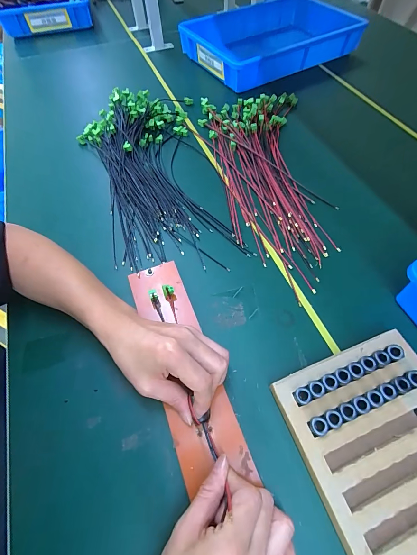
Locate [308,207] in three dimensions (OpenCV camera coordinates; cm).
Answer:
(17.9, -12.6, 50.4)

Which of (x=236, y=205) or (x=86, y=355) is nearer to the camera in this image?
(x=86, y=355)

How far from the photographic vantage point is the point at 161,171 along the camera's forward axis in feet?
1.79

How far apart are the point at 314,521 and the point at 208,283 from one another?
28.6 centimetres

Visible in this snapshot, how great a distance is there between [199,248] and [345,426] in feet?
0.98

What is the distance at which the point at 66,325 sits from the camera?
0.40 m

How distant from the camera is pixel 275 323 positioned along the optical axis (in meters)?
0.40

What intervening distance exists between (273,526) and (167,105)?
2.445 feet

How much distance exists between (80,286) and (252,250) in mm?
256

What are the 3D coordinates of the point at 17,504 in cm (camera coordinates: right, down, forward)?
(-20.3, 24.1, 32.5)

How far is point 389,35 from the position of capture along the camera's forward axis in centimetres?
77.4

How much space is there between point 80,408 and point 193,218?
0.32m

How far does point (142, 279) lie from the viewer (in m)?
0.43

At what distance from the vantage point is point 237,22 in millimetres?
818

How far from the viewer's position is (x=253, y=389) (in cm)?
35.9

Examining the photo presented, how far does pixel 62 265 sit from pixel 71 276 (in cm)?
2.2

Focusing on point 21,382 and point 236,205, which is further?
point 236,205

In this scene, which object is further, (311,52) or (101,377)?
(311,52)

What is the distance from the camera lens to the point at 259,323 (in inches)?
15.68

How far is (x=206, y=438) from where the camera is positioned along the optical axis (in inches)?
12.62

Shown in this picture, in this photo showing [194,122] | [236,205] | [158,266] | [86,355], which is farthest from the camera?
[194,122]

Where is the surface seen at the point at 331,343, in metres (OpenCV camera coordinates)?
(0.161, 0.085, 0.382)

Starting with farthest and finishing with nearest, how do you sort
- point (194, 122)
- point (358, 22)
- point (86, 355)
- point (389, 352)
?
point (358, 22) > point (194, 122) > point (86, 355) > point (389, 352)
